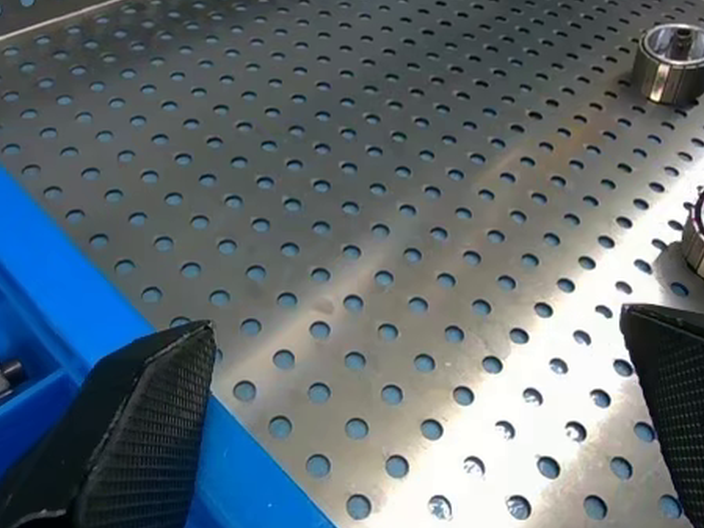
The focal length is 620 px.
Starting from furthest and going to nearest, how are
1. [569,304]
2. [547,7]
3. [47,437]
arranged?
1. [547,7]
2. [569,304]
3. [47,437]

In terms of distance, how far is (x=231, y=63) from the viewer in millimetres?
288

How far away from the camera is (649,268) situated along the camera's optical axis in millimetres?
234

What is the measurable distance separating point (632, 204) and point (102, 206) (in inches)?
8.25

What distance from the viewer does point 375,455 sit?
0.178 metres

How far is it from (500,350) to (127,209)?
0.461 feet

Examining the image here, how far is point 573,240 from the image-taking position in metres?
0.239

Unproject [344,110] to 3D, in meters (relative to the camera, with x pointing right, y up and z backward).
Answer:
(-0.003, 0.068, -0.274)

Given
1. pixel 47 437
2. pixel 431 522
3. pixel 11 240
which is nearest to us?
pixel 47 437

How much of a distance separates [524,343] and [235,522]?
5.41 inches

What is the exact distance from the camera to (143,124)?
0.257 meters

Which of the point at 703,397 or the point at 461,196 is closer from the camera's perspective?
the point at 703,397

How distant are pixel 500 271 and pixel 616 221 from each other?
6.3 cm

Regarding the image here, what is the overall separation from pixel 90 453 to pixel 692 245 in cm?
22.6

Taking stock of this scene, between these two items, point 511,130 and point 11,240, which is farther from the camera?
point 511,130

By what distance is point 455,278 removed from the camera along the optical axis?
22.1 centimetres

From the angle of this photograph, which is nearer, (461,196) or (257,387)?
(257,387)

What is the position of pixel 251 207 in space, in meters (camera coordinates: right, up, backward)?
(-0.037, 0.021, -0.232)

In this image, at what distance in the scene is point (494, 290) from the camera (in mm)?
219

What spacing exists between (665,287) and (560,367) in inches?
2.30

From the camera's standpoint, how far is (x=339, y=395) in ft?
0.617

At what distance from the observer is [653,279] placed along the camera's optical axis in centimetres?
22.9

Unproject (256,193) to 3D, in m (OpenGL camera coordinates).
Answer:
(-0.036, 0.027, -0.237)
